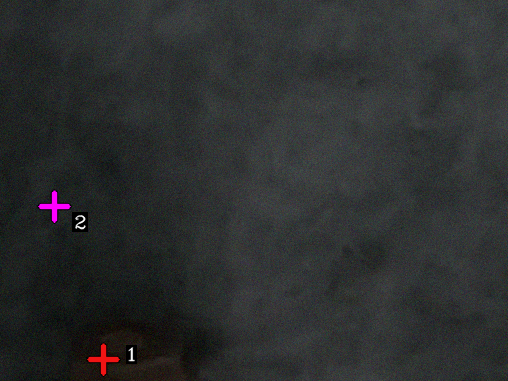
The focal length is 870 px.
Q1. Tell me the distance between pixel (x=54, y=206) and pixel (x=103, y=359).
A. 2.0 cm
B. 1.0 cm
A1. A

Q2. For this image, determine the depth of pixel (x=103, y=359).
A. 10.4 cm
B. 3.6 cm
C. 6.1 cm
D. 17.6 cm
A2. A

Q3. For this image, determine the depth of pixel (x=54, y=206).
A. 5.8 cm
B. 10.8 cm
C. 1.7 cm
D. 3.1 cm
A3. B

